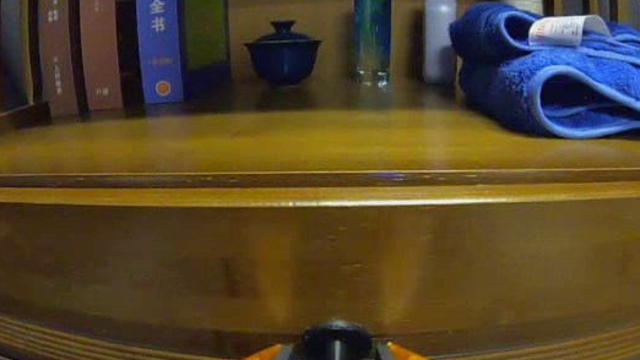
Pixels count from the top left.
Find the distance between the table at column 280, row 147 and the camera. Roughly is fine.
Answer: The camera is separated from the table at column 280, row 147 by 16 cm.
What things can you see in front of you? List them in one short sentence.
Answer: I can see some upright books, a dark lidded bowl, a blue-green glass container, a pale bottle, blue folded cloth and a wooden surface.
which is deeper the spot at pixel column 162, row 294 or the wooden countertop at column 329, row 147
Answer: Out of the spot at pixel column 162, row 294 and the wooden countertop at column 329, row 147, the one further from the camera is the wooden countertop at column 329, row 147.
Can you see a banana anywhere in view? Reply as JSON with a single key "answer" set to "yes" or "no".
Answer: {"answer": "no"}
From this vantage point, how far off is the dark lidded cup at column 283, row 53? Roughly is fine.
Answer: The camera depth at the dark lidded cup at column 283, row 53 is 33 cm.
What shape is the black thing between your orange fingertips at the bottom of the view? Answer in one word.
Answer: Round
